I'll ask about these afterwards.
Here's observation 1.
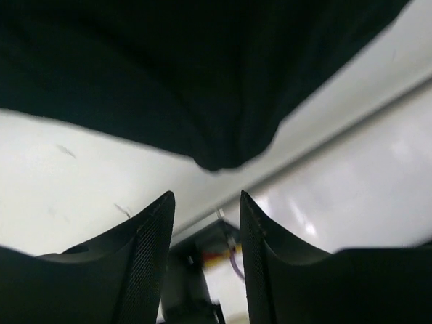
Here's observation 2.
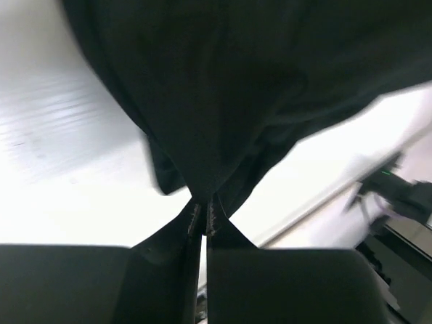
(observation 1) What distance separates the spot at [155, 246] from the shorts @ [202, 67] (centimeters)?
12.6 cm
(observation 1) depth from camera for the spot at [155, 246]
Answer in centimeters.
10.0 cm
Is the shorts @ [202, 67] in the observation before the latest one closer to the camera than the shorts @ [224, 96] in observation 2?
Yes
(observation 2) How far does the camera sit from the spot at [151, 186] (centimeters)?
24.4 cm
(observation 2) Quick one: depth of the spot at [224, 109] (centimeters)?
22.4 cm
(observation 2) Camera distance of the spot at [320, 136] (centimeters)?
38.4 cm
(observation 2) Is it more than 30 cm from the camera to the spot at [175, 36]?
No
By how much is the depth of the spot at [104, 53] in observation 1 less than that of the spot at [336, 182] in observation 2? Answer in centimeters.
38.1 cm
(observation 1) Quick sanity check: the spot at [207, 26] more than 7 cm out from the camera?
Yes
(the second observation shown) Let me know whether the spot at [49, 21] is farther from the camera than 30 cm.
No
